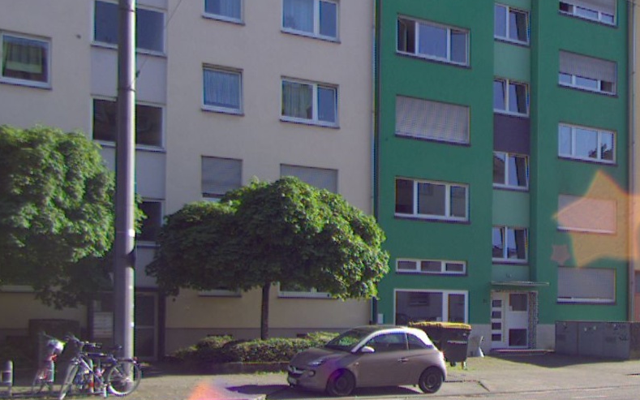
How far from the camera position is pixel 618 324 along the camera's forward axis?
2624cm

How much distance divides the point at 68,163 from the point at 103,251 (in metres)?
2.26

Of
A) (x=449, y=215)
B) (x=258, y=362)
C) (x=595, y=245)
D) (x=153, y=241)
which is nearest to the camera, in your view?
(x=258, y=362)

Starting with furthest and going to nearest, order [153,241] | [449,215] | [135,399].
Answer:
1. [449,215]
2. [153,241]
3. [135,399]

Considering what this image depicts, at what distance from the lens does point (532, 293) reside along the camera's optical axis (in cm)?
3042

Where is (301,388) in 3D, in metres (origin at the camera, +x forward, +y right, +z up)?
(17.63, -0.42, -3.99)

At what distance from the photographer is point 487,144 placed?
3018 centimetres

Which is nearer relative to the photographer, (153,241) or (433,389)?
(433,389)

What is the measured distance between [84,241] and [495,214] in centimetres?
1703

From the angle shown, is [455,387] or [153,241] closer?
[455,387]

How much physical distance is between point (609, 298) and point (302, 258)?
16613 millimetres

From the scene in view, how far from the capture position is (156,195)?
25673 millimetres

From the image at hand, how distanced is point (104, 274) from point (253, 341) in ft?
13.0

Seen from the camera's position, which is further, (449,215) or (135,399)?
(449,215)

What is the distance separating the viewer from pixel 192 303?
83.8ft

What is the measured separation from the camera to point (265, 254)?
20.7 meters

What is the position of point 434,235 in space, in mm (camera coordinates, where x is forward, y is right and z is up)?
(28986, 4177, -1212)

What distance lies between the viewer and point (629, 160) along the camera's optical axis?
108ft

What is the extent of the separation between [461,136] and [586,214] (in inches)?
257

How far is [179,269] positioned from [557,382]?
10.3 metres

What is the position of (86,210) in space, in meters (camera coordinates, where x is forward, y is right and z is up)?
(18.55, -5.01, -0.28)

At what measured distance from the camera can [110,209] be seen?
19.4m

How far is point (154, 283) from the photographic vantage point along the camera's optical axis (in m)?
25.0
